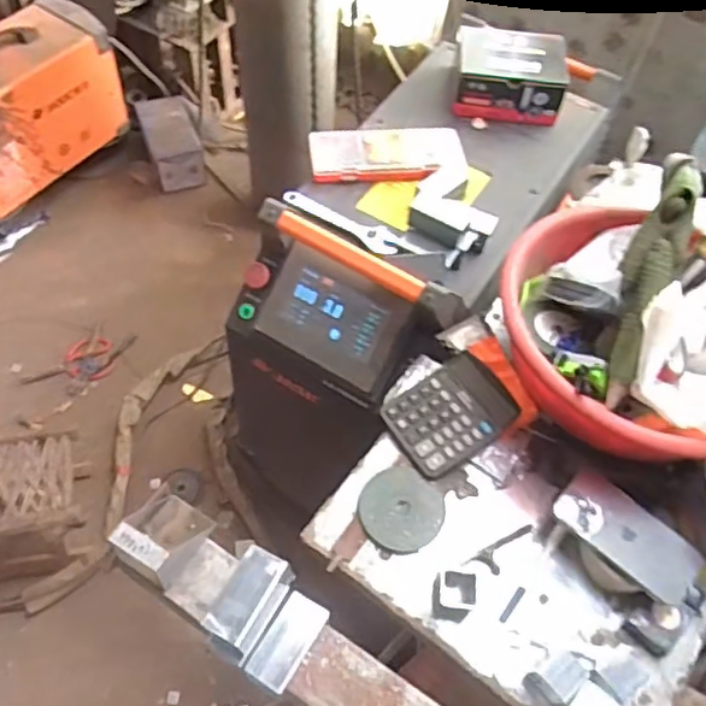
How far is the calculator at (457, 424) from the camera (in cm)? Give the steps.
Endpoints: (400, 450), (500, 382)
Physical span ~ 15.1 cm
Apparent span = sqrt((500 - 400)**2 + (450 - 382)**2) = 121 px
Focal length ~ 710 px
Depth = focal length * physical span / apparent span = 710 * 15.1 / 121 = 88.6 cm
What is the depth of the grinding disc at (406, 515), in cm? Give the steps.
Endpoints: (400, 463), (400, 555)
Physical span ~ 10.9 cm
Apparent span = 555 - 463 = 92 px
Depth = focal length * physical span / apparent span = 710 * 10.9 / 92 = 84.1 cm
